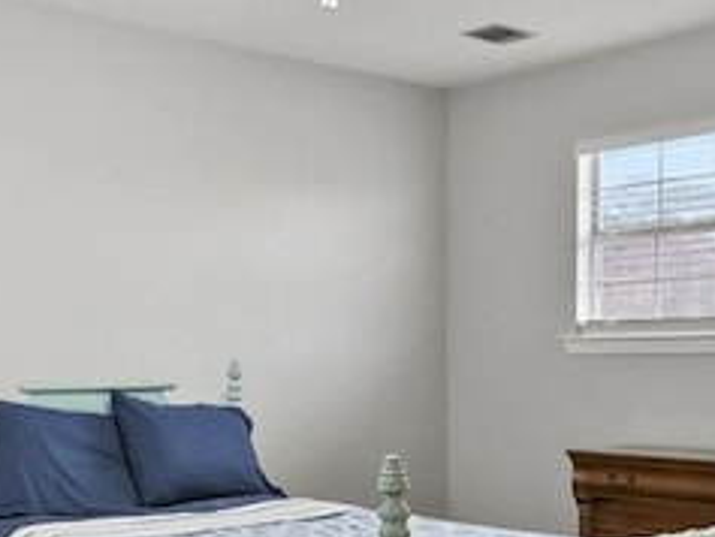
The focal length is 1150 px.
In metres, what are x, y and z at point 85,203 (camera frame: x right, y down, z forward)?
(-1.02, -0.25, 4.32)

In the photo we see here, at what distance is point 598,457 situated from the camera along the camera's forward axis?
4.69m

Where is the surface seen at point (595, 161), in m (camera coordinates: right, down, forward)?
(1.01, -0.45, 5.44)

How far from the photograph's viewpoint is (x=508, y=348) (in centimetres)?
563

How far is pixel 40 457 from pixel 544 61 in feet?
9.86

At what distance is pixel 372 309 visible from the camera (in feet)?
18.1

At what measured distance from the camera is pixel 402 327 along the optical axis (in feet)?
18.6

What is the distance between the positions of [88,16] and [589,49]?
217cm

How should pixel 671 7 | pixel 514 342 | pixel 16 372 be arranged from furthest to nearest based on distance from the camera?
1. pixel 514 342
2. pixel 671 7
3. pixel 16 372

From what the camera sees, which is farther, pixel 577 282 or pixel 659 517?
pixel 577 282

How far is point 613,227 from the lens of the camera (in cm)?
535

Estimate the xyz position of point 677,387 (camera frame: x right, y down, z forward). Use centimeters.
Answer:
(127, 50, 505)

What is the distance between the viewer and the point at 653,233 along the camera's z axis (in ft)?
17.1

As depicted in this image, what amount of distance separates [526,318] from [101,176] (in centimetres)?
219

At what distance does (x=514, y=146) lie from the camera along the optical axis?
5.70m

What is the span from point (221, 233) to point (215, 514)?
1.51m

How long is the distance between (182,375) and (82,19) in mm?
1439

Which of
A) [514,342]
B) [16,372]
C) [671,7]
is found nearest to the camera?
[16,372]

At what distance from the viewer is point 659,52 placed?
17.1 feet

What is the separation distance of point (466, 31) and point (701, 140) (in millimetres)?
1053

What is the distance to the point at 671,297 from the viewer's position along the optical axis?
516 centimetres

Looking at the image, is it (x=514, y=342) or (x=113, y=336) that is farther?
(x=514, y=342)

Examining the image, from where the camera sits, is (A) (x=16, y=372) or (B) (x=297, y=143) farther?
(B) (x=297, y=143)
